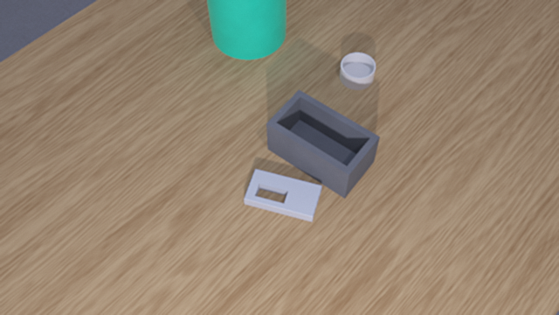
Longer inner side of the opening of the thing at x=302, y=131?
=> about 8 centimetres
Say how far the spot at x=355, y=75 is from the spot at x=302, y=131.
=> about 9 centimetres
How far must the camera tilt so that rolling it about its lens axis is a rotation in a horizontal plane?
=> about 33°
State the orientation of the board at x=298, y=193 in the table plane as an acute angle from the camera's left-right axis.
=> about 17°
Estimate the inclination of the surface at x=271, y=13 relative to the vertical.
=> about 0°
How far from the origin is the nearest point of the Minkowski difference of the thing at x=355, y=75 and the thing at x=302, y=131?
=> about 6 centimetres
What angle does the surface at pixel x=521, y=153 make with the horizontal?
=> about 0°
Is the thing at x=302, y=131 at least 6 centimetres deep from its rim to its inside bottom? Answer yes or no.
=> no
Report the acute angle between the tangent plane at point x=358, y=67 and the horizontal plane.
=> about 2°
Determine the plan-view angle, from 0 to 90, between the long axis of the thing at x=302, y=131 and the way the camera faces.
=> about 52°
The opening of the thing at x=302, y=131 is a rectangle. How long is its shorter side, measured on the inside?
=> about 4 centimetres
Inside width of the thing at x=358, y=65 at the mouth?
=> about 3 centimetres
